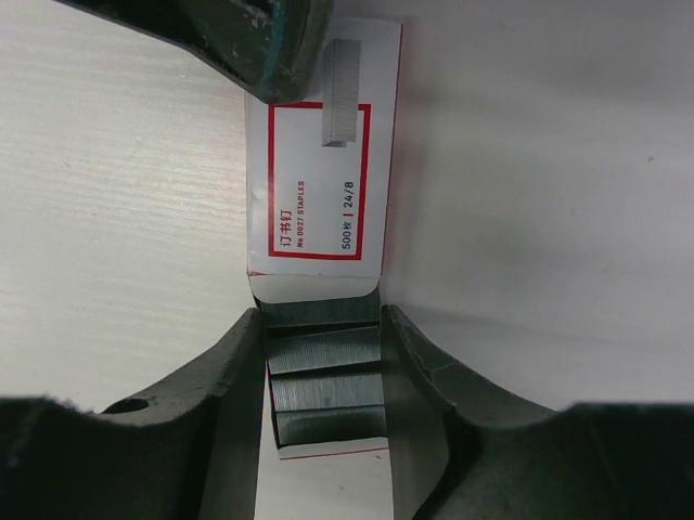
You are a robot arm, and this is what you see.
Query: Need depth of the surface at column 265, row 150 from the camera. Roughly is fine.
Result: 5 inches
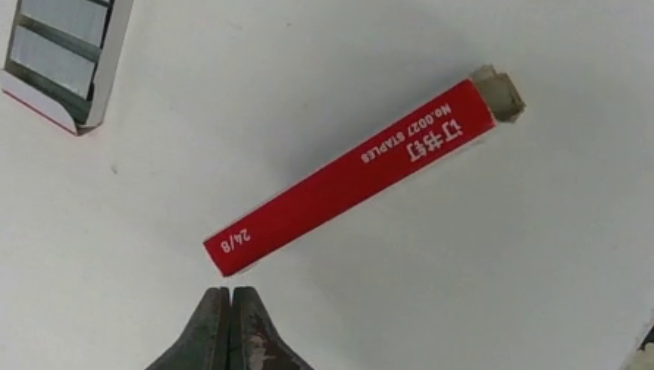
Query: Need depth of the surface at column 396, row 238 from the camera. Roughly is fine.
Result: 7 inches
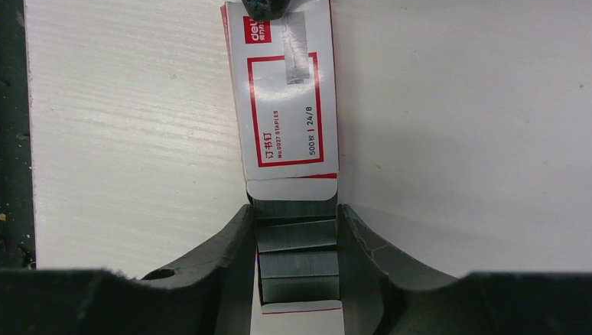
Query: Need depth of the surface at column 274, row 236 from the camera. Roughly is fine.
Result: 6 inches
